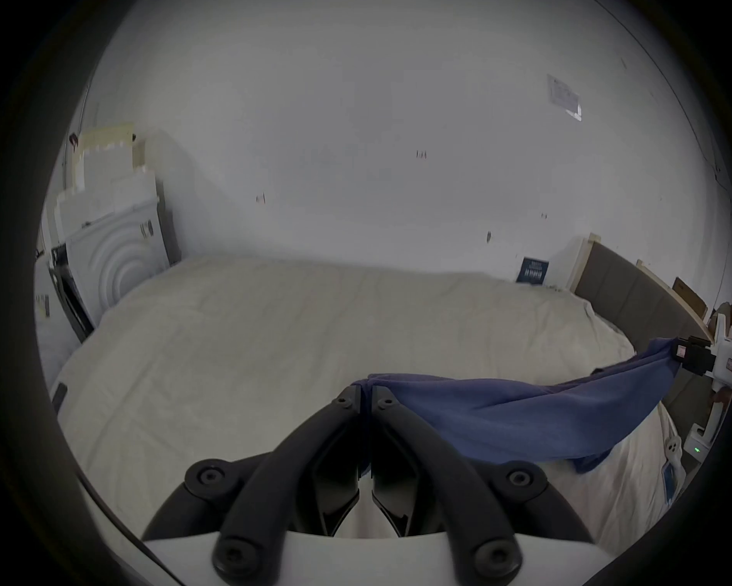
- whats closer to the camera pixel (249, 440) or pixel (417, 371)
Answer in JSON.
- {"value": "pixel (249, 440)"}
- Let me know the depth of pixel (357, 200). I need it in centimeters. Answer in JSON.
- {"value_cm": 79.5}
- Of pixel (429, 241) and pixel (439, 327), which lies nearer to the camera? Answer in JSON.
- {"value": "pixel (439, 327)"}
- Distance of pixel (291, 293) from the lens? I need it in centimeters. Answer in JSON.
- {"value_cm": 64.6}
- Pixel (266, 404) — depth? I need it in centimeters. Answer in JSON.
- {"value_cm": 32.4}
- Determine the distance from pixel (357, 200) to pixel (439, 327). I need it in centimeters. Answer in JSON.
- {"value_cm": 55.7}
